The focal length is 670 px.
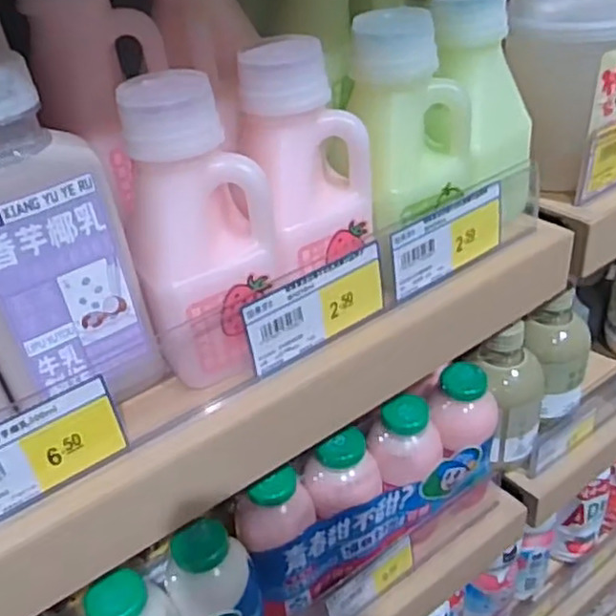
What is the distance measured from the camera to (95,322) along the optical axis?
285 mm

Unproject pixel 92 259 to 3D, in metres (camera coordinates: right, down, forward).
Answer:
(-0.088, -0.020, 0.274)

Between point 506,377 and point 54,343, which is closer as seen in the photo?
point 54,343

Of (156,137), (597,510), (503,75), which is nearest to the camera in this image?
(156,137)

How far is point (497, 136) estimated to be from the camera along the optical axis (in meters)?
0.38

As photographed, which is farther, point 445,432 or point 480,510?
point 480,510

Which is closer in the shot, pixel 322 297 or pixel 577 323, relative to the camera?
pixel 322 297

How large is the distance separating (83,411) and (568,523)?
0.69 metres

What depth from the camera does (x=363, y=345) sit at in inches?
13.68

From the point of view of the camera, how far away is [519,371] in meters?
0.53

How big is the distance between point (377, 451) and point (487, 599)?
36.8cm

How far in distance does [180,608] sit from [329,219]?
24.1 centimetres

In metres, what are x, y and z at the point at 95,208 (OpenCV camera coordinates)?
(-0.084, -0.039, 0.267)

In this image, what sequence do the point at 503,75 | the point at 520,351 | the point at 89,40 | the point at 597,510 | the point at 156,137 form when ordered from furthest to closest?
1. the point at 597,510
2. the point at 520,351
3. the point at 503,75
4. the point at 89,40
5. the point at 156,137

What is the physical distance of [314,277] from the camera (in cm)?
31.4

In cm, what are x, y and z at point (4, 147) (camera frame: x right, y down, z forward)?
(-11.1, -5.8, 24.7)

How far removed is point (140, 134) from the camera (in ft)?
0.87

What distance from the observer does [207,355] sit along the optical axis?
29.9 cm

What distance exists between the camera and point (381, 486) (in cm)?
45.7

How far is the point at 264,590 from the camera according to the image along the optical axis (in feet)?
1.41

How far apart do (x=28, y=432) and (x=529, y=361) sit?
1.318ft

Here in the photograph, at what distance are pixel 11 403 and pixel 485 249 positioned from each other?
257mm

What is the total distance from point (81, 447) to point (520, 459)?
0.40m
